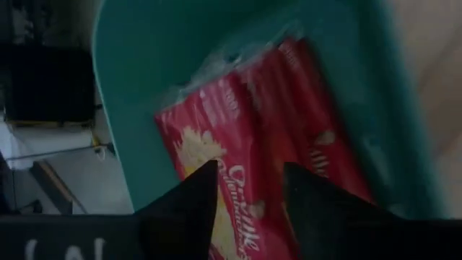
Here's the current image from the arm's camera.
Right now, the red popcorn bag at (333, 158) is 3.3 in from the gripper tips.
